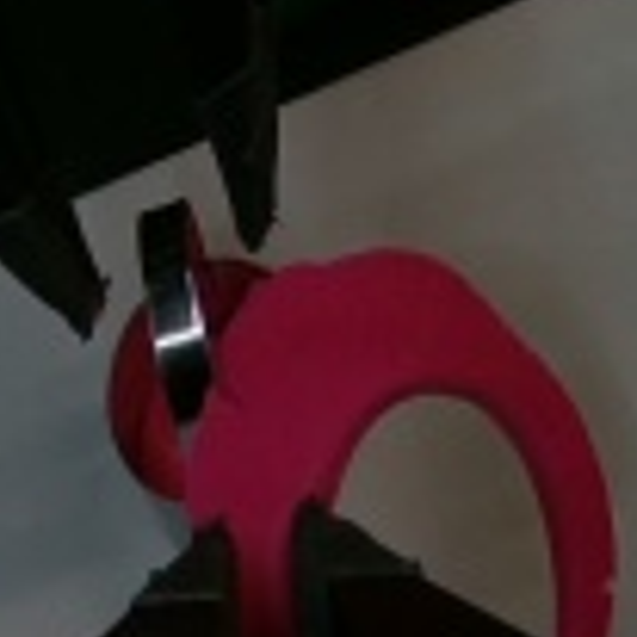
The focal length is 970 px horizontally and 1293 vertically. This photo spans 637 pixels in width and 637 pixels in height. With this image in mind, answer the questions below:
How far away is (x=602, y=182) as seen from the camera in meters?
0.307

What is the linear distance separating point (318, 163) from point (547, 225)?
0.076m

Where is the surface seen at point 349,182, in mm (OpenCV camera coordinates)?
(10, -33, 321)

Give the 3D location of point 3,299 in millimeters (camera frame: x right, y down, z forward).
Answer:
(-108, -5, 324)

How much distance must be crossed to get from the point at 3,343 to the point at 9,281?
19mm

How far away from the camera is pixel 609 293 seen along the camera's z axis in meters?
0.291

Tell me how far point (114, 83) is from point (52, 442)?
0.118 m

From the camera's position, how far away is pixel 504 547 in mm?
266

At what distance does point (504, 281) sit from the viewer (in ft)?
0.975

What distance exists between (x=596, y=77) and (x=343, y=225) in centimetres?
9.0

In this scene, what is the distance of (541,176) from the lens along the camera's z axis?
0.311 m

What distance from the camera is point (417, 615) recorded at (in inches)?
4.05

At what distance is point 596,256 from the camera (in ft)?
0.974

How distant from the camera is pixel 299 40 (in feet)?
1.163

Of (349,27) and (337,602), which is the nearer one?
(337,602)

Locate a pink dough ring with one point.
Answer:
(423, 386)
